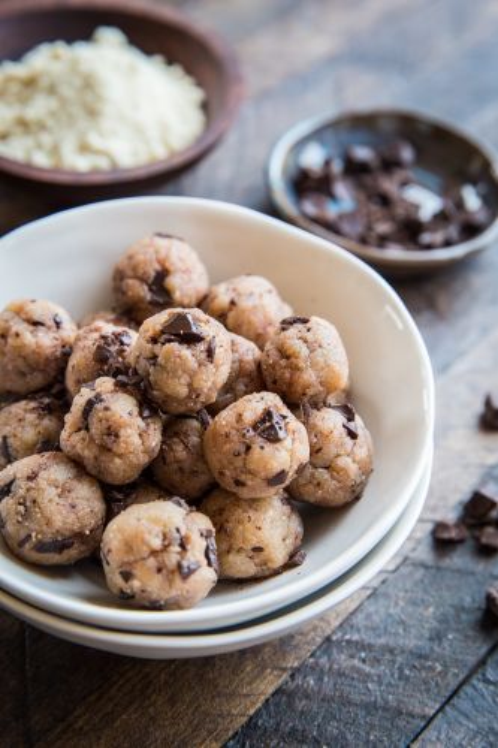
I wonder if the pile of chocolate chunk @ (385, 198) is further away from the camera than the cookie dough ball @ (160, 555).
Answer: yes
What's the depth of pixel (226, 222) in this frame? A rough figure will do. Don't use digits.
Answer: four hundred fifty millimetres
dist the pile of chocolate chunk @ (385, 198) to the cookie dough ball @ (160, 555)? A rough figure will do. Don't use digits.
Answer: two hundred fifty-eight millimetres
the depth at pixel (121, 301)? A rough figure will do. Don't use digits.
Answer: four hundred thirty-one millimetres
